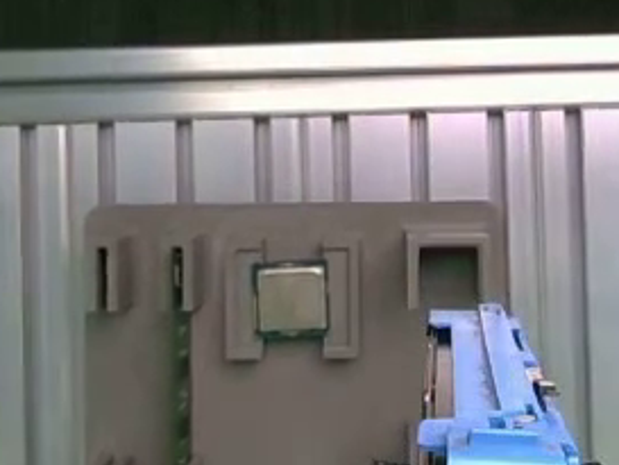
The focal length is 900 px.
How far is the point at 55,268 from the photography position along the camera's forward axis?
18.79 inches

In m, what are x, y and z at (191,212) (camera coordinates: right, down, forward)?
(-0.057, -0.011, 0.458)

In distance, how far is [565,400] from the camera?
17.97 inches

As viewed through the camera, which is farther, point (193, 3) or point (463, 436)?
point (193, 3)

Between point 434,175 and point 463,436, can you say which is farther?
point 434,175

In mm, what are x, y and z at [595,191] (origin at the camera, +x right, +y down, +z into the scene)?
(146, -20, 446)

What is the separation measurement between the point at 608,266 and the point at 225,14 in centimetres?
91.4

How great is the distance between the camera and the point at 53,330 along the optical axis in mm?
480

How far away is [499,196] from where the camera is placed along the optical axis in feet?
1.48

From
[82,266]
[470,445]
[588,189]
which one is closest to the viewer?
[470,445]

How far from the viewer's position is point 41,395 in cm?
48.4

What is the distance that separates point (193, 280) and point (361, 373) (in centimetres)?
9.4

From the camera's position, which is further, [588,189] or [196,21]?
[196,21]

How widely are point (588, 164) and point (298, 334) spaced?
0.553 ft

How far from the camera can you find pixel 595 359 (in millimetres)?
454

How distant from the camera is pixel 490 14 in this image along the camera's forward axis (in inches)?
48.14

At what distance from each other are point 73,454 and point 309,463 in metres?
0.12

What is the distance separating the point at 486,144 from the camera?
45.0 cm

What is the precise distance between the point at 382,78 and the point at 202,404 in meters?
0.18

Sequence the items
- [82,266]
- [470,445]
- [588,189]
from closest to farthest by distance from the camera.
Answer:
1. [470,445]
2. [588,189]
3. [82,266]

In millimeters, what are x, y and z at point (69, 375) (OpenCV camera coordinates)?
(-118, 70, 481)

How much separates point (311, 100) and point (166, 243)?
0.328 feet

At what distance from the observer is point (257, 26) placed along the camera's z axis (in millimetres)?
1257
